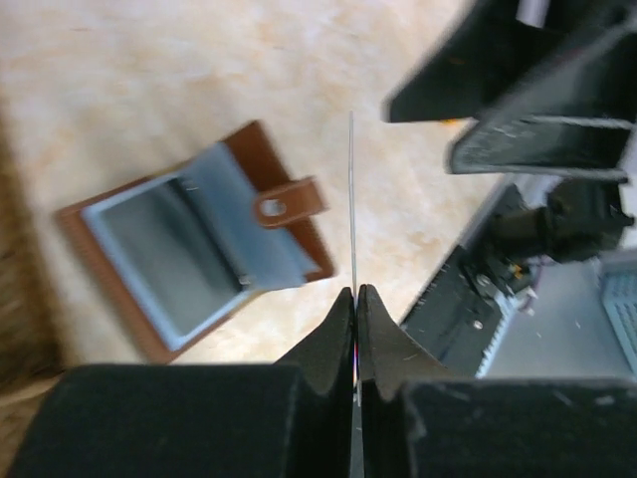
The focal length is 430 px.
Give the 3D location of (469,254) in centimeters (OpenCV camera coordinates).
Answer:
(17.5, 1.8, 48.3)

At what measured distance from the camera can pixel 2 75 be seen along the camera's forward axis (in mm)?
241

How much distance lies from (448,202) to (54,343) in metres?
0.396

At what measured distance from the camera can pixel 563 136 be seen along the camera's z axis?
0.588 feet

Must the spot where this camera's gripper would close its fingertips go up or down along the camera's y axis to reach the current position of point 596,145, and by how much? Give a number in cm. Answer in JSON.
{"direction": "up", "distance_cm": 6.2}

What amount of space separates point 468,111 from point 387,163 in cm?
19.4

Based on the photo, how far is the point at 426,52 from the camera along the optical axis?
51.6 cm

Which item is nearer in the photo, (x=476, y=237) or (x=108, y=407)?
(x=108, y=407)

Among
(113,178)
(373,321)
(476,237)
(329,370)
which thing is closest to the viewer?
(329,370)

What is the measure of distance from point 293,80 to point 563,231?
0.313 meters

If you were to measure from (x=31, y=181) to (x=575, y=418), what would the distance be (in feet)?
0.897

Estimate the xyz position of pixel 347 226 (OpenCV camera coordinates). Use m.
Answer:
(0.027, -0.011, 0.380)

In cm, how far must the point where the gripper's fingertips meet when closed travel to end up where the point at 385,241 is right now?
26.4

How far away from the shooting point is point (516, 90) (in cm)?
16.3

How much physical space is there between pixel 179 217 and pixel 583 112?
226mm

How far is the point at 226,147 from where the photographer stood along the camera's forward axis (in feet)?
0.869

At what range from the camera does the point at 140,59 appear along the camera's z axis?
28.9 centimetres

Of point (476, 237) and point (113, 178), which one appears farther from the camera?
point (476, 237)

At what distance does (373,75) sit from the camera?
0.442 m

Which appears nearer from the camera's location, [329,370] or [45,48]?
[329,370]

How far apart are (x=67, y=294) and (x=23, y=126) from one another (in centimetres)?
9.2

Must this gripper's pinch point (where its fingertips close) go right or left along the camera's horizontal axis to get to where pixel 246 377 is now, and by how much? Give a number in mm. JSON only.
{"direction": "left", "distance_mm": 20}

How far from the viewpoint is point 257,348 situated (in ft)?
0.998

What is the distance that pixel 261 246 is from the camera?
279 millimetres

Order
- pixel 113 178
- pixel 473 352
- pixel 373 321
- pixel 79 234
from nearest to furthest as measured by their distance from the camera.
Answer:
1. pixel 373 321
2. pixel 79 234
3. pixel 113 178
4. pixel 473 352

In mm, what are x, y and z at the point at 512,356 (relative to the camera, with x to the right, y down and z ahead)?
(239, 144, 508)

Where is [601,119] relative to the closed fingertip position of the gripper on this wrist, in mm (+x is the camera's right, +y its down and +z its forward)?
(106, -70, 23)
